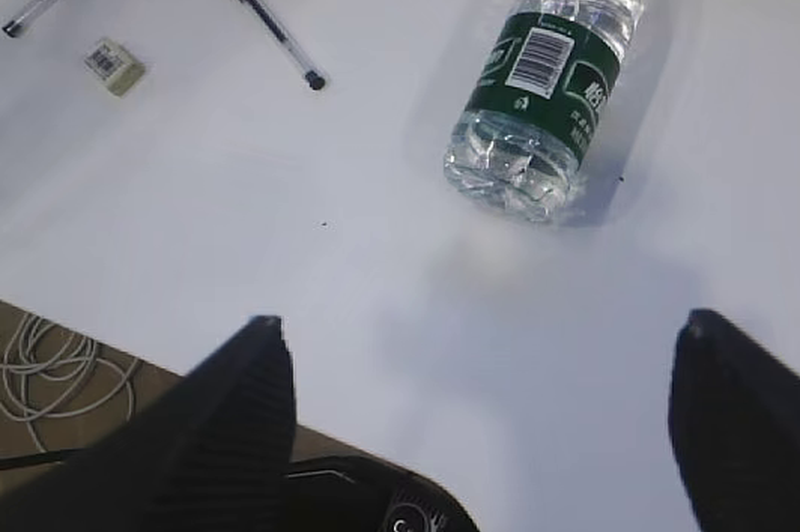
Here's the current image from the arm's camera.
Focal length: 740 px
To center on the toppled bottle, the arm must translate right.
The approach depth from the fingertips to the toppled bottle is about twenty-two centimetres.
